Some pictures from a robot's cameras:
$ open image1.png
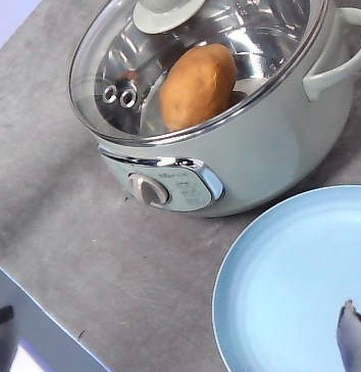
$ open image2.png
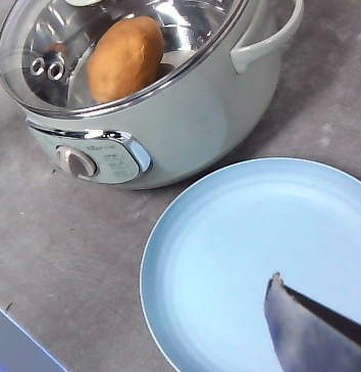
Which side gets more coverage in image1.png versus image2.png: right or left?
left
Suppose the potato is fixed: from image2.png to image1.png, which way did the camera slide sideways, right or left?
left
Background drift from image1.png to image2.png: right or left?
left
